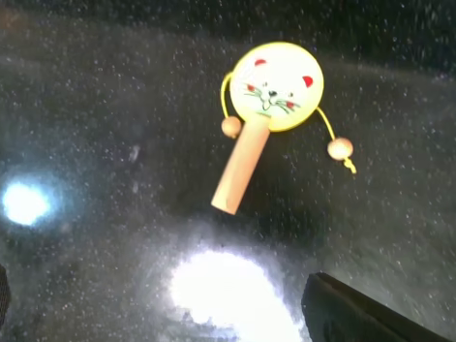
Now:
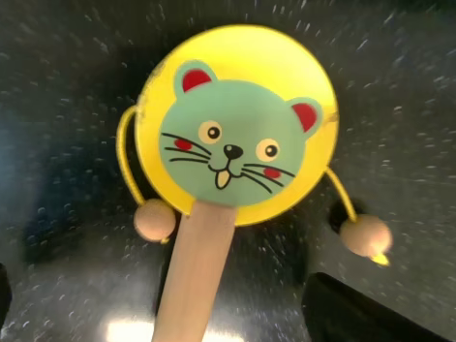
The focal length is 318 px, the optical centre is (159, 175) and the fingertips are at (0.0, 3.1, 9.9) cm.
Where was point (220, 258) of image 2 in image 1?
[260, 144]
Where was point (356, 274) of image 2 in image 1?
[339, 181]
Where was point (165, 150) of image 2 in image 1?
[242, 90]
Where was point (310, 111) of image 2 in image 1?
[310, 79]
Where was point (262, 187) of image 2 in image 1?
[284, 111]
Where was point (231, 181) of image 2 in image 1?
[270, 107]
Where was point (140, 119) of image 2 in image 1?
[234, 76]
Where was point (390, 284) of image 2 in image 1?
[362, 191]
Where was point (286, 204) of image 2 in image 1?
[295, 121]
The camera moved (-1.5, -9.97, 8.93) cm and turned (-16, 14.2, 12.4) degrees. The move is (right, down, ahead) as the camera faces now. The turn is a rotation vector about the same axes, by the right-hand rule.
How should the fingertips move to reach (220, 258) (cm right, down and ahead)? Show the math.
Match in image 1: (260, 144)
Lens distortion: small
Corrected for the turn = (260, 144) rotated by (16, -14.2, -12.4) degrees = (163, 39)
Disparity in y = 39 - 258 = -219 px
Pixels from centre = 39 - 175 = -136 px
Depth = (focal length × move down - pixels from centre × move ahead) / disparity = (318 × (-9.97) - (-136) × 8.93) / (-219) = (-3170.46 - (-1214.48)) / (-219) = -1955.98 / (-219) = 8.9 cm
Right of the camera = (x - centre x) × depth / focal length = (220 - 159) × 8.9 / 318 = 1.7 cm
Down from the camera = (y - centre y) × depth / focal length = (258 - 175) × 8.9 / 318 = 2.3 cm
Offset = (right, down, depth) - fingertips = (1.7, 2.3, 8.9) - (0.0, 3.1, 9.9) = (1.7, -0.8, -1.0) cm
Would the fingertips close on that exact spot? maybe
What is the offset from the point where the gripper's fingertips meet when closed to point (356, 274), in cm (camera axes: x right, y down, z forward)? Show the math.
Match in image 1: (339, 181)
Lens distortion: small
Corrected for the turn = (339, 181) rotated by (16, -14.2, -12.4) degrees = (240, 65)
Disparity in y = 65 - 274 = -209 px
Pixels from centre = 65 - 175 = -110 px
Depth = (focal length × move down - pixels from centre × move ahead) / disparity = (318 × (-9.97) - (-110) × 8.93) / (-209) = (-3170.46 - (-982.3)) / (-209) = -2188.16 / (-209) = 10.5 cm
Right of the camera = (x - centre x) × depth / focal length = (356 - 159) × 10.5 / 318 = 6.5 cm
Down from the camera = (y - centre y) × depth / focal length = (274 - 175) × 10.5 / 318 = 3.3 cm
Offset = (right, down, depth) - fingertips = (6.5, 3.3, 10.5) - (0.0, 3.1, 9.9) = (6.5, 0.2, 0.6) cm
Would the fingertips close on that exact spot? no
